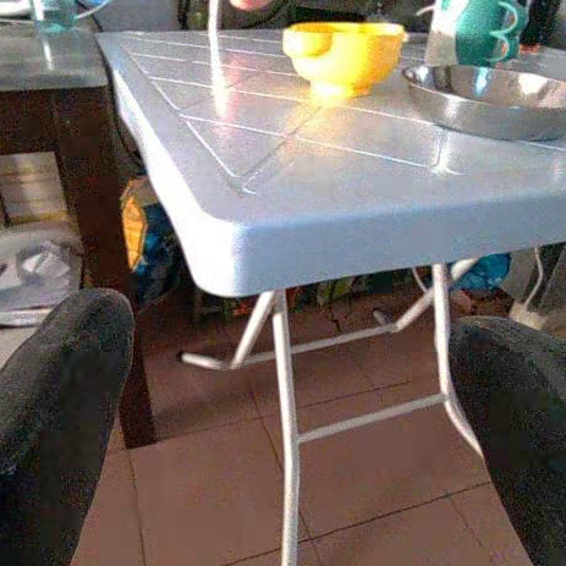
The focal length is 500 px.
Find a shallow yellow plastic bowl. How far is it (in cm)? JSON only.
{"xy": [344, 58], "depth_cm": 43.6}
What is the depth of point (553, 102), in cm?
43.3
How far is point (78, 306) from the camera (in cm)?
9.0
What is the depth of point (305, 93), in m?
0.479
